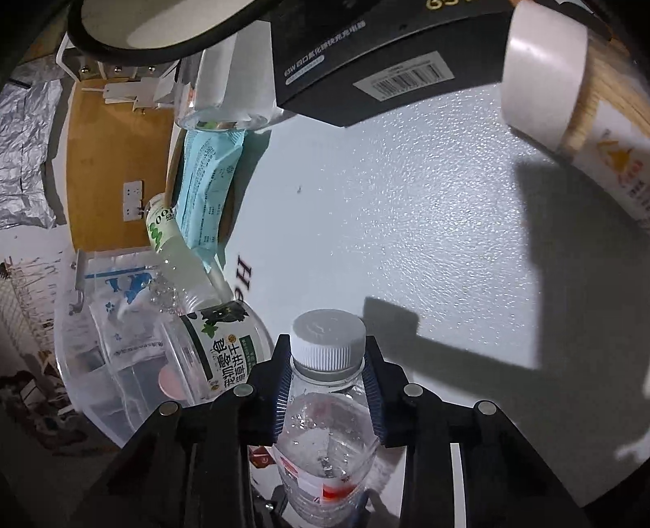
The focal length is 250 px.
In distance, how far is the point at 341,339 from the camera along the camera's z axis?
0.285 feet

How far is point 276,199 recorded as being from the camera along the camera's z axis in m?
0.163

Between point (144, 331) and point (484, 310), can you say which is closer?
point (484, 310)

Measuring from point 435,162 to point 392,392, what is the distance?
87 mm

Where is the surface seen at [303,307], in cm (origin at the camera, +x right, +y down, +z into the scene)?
(-1.4, 2.8, 16.1)

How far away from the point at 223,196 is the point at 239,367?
144 mm

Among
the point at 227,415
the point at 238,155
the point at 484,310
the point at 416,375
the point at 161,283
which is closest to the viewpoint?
the point at 227,415

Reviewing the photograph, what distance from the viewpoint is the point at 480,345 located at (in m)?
0.086

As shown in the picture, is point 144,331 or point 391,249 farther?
point 144,331

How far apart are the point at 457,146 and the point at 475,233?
0.035 metres

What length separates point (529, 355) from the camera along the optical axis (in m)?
0.070

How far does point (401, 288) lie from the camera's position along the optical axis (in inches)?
4.32

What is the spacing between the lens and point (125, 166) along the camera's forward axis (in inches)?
27.26

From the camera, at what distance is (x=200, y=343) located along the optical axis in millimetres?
175

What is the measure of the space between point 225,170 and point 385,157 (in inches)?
5.02

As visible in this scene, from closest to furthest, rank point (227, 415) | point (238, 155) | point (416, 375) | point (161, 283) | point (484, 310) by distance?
point (227, 415) → point (484, 310) → point (416, 375) → point (238, 155) → point (161, 283)

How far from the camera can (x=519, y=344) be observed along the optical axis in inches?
2.88

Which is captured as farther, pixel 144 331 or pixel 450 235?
pixel 144 331

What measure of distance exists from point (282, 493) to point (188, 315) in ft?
0.603

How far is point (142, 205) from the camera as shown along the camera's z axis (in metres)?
0.827

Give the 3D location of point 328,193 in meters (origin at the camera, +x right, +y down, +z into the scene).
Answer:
(0.002, -0.037, 0.131)

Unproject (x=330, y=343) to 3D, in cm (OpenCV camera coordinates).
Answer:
(0.2, 2.8, 8.4)

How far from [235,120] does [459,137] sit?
0.146 m
